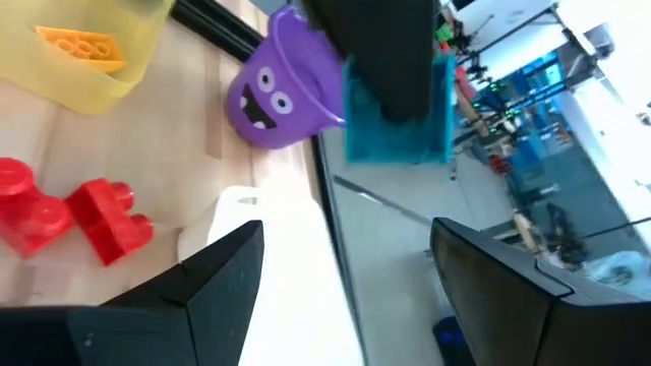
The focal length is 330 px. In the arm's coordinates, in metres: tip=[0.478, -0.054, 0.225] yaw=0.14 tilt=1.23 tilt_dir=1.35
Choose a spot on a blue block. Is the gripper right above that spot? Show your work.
Blue block: pixel (395, 142)
Going straight down, the gripper lands at: (104, 360)
Error right in the picture: about -0.010 m (as if seen from straight overhead; perspective puts the point's pixel right of the landing spot)
Error up in the picture: about 0.019 m
Picture right, in the arm's axes = (cos(yaw), sin(yaw)) = (cos(0.14), sin(0.14)) = (0.990, 0.140)
Picture up, in the arm's axes = (-sin(yaw), cos(yaw)) = (-0.140, 0.990)
Move = error right * picture right + error up * picture up = -0.010 * (0.990, 0.140) + 0.019 * (-0.140, 0.990) = (-0.013, 0.017) m
Goal = tip + move = (0.478, -0.054) + (-0.013, 0.017) = (0.465, -0.037) m
Distance to move = sqrt((-0.013)^2 + 0.017^2) = 0.021 m
Lined up (within 0.02 m)? 0.021 >= 0.02, so no
